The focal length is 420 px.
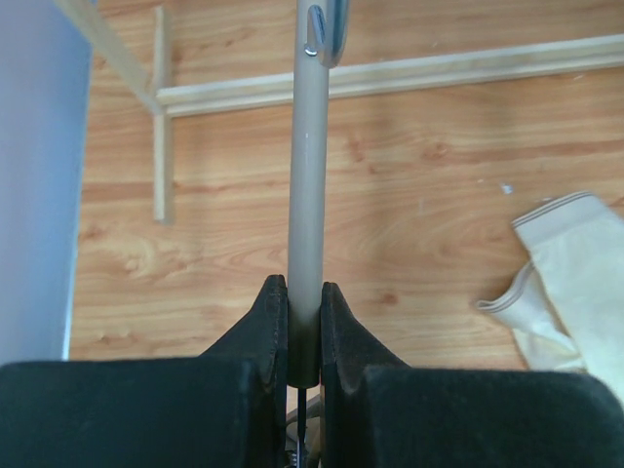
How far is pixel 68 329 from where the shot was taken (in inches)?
17.93

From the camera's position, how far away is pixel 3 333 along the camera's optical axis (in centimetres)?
40.7

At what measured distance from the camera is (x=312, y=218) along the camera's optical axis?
0.388 feet

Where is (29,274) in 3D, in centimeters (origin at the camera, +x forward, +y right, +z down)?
(44.0, -29.8, 4.3)

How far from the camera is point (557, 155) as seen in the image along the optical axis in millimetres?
453

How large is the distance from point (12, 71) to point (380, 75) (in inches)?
15.22

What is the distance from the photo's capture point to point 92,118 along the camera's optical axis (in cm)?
50.9

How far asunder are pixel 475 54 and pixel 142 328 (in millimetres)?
453

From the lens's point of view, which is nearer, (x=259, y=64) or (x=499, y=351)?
(x=499, y=351)

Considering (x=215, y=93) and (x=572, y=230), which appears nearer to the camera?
(x=572, y=230)

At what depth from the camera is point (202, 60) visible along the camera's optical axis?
516 millimetres

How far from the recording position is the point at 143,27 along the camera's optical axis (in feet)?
1.751

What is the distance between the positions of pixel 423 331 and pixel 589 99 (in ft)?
1.043

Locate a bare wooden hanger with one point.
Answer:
(308,195)

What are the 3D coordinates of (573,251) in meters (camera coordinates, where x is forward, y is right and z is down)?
(0.402, 0.252, 0.016)

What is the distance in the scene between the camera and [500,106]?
0.471m

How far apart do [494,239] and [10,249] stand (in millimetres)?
495

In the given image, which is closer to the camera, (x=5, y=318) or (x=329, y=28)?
(x=329, y=28)
